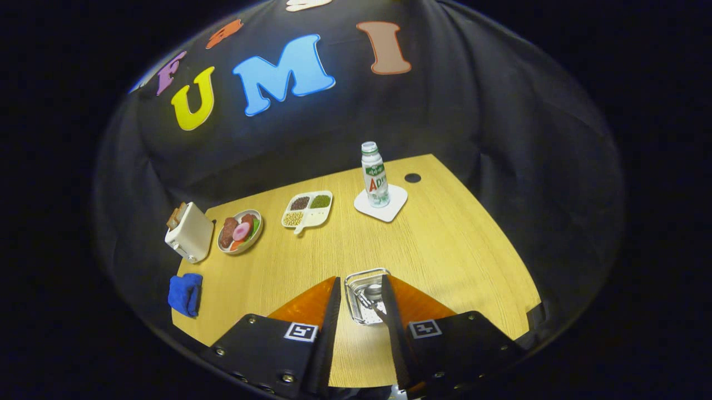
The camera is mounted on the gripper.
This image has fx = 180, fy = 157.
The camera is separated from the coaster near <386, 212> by 47 centimeters.
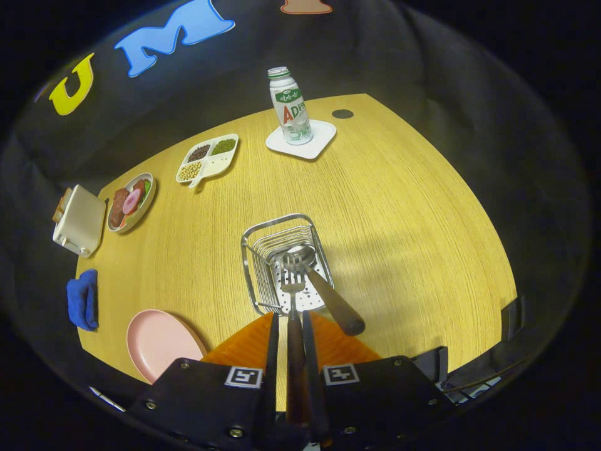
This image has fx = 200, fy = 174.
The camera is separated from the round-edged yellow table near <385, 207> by 28 centimeters.
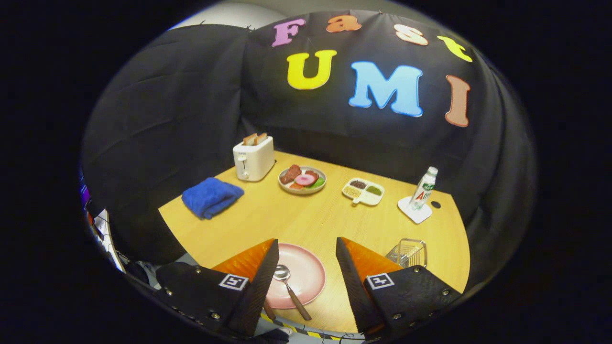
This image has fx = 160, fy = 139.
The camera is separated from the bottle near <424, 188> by 43 centimeters.
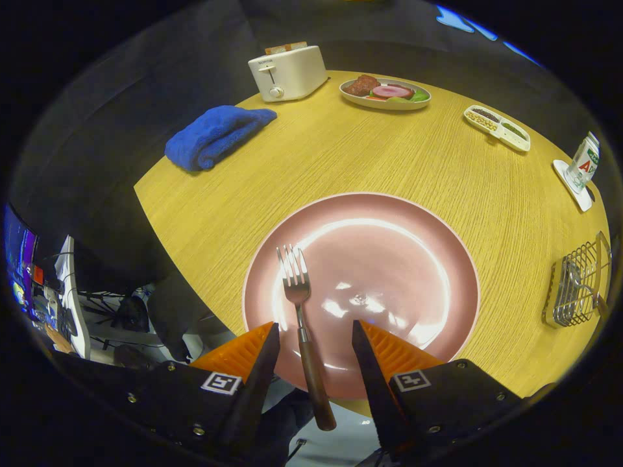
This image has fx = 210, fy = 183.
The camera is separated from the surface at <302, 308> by 16 centimeters.
